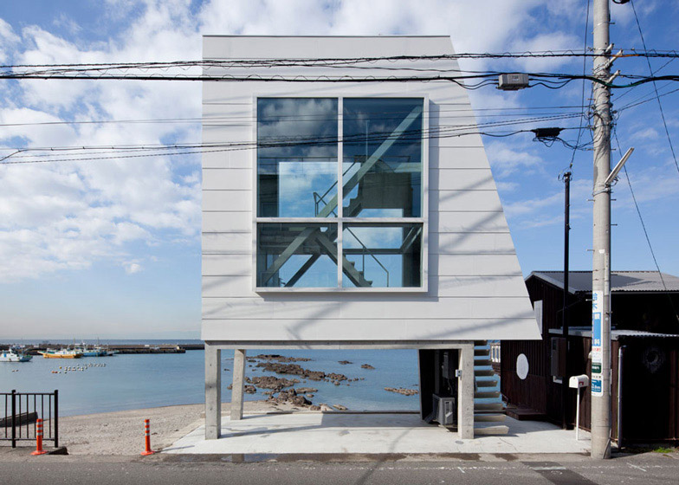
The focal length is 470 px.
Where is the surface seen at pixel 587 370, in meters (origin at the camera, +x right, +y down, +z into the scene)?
(6.25, 3.22, 11.78)

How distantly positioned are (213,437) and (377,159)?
7627 mm

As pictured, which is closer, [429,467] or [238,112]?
[429,467]

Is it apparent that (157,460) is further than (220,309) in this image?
No

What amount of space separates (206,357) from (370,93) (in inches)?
291

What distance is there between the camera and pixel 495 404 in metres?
11.9

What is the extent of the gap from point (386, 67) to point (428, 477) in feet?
29.4

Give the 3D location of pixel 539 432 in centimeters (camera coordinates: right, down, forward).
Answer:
(512, 487, 1200)

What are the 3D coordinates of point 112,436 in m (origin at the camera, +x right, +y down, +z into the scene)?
(-8.26, 7.06, 17.00)

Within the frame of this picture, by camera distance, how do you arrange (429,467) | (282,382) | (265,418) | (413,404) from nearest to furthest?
(429,467)
(265,418)
(413,404)
(282,382)

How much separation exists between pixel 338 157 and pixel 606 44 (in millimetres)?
6073

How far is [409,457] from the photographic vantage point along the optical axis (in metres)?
9.45

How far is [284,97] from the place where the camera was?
11.3 metres

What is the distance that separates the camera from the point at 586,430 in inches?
469

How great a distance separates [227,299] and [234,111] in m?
4.50

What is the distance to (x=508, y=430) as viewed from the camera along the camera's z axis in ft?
40.2

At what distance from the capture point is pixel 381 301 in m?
11.1

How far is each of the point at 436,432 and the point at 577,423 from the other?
3.27m

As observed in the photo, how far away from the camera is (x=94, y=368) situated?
244 feet

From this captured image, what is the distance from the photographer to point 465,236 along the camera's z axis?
1131 cm

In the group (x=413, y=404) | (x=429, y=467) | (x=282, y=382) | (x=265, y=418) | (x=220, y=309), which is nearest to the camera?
(x=429, y=467)

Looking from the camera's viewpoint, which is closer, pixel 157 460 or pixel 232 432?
pixel 157 460

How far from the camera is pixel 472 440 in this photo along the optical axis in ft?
36.1
